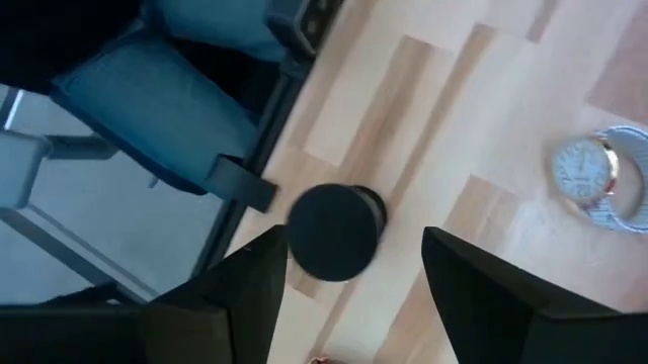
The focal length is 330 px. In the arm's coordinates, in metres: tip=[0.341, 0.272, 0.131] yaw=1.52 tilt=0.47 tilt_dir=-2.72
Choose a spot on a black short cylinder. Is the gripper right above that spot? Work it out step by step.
Black short cylinder: at (334, 232)
Where the gripper would land: (368, 231)
Offset right in the picture ≈ -0.015 m
Offset up in the picture ≈ -0.001 m
Picture right, in the arm's axes = (cos(yaw), sin(yaw)) = (cos(1.52), sin(1.52)) = (0.051, 0.999)
Picture up, in the arm's axes = (-sin(yaw), cos(yaw)) = (-0.999, 0.051)
Move = offset right × picture right + offset up × picture up = -0.015 × (0.051, 0.999) + (-0.001) × (-0.999, 0.051) = (0.000, -0.015) m
Target = tip + move = (0.341, 0.272) + (0.000, -0.015) = (0.341, 0.257) m
Length of the move = √(0.000² + (-0.015)²) = 0.015 m
Lined up (within 0.02 m)? 0.015 < 0.02, so yes
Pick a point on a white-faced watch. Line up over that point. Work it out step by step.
White-faced watch: at (589, 169)
Where the gripper would land: (368, 231)
Offset right in the picture ≈ 0.122 m
Offset up in the picture ≈ 0.032 m
Picture right, in the arm's axes = (cos(yaw), sin(yaw)) = (cos(1.52), sin(1.52)) = (0.051, 0.999)
Picture up, in the arm's axes = (-sin(yaw), cos(yaw)) = (-0.999, 0.051)
Move = offset right × picture right + offset up × picture up = 0.122 × (0.051, 0.999) + 0.032 × (-0.999, 0.051) = (-0.026, 0.124) m
Target = tip + move = (0.341, 0.272) + (-0.026, 0.124) = (0.315, 0.396) m
Length of the move = √((-0.026)² + 0.124²) = 0.127 m
Already lined up (within 0.02 m)? 0.127 ≥ 0.02, so no
